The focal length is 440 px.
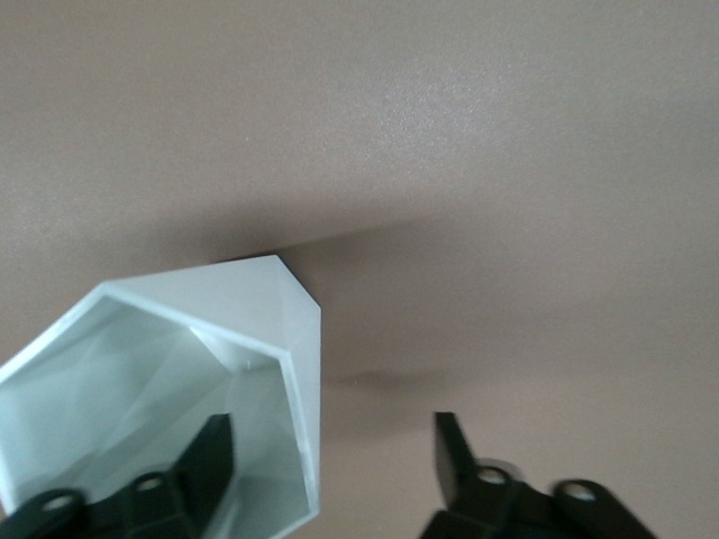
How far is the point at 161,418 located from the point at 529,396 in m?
0.155

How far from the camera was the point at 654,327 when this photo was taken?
7.49 inches

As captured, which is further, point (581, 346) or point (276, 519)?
point (581, 346)

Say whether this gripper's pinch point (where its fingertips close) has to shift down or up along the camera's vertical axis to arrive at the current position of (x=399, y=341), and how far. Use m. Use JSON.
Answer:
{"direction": "up", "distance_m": 0.029}

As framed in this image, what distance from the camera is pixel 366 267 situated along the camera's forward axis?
0.609 ft

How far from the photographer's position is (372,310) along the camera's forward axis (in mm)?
189

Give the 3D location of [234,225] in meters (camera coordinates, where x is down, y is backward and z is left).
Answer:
(-0.019, -0.182, 0.054)

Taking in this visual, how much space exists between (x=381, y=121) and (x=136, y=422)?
14.5cm

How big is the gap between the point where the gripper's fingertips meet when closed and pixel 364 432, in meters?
0.042

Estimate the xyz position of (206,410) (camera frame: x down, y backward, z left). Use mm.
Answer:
(56, -173, 63)

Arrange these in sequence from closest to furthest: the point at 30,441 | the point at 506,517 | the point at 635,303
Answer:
the point at 506,517 → the point at 30,441 → the point at 635,303

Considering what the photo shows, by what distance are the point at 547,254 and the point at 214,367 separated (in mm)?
153

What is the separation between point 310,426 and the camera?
126mm

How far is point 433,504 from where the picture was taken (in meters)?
0.209

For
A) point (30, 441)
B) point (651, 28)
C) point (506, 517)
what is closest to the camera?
point (506, 517)

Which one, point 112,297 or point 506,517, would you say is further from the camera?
point 112,297

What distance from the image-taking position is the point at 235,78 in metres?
0.170

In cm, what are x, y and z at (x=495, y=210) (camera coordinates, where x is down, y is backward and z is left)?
(-2.5, -18.0, -5.6)

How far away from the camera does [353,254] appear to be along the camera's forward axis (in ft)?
0.606

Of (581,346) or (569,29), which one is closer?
(569,29)

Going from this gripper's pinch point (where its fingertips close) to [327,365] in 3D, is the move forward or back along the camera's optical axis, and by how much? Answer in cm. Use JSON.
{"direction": "forward", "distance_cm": 3.1}

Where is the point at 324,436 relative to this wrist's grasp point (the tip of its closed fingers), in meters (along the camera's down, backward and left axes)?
(0.017, -0.038, 0.007)

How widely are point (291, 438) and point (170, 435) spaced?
4.5cm

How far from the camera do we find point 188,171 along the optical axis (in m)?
0.178

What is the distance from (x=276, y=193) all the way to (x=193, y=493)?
0.112 metres

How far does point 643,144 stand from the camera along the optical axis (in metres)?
0.175

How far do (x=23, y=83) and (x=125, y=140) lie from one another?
44mm
